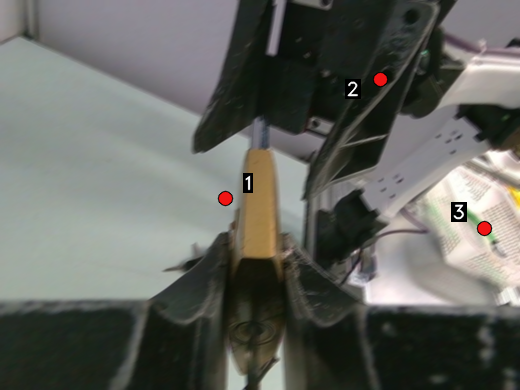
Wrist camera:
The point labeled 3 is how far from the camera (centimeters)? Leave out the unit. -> 97.2
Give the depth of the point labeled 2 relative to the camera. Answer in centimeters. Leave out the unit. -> 19.4
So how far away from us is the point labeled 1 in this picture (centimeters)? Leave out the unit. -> 68.3
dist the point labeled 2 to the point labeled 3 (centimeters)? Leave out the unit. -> 97.4
